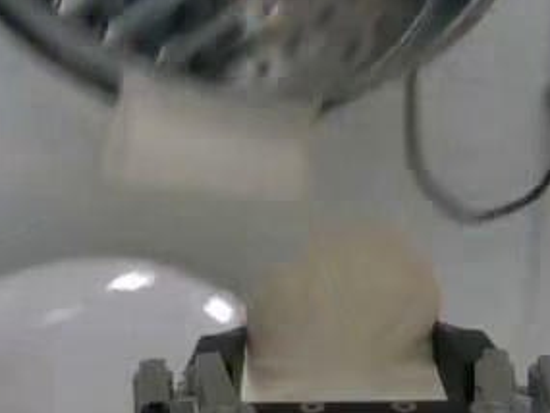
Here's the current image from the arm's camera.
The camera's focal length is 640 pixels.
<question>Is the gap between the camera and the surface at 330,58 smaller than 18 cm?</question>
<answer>No</answer>
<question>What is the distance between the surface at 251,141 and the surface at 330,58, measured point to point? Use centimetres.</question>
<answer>Estimated: 9.4 cm.</answer>
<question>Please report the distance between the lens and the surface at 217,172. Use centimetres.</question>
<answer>27.5 cm, roughly.</answer>
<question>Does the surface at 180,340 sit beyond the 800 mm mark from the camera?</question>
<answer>No</answer>
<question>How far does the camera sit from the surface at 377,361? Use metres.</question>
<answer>I'd say 0.219 m.</answer>
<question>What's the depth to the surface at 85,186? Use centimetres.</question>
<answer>About 44.6 cm from the camera.</answer>
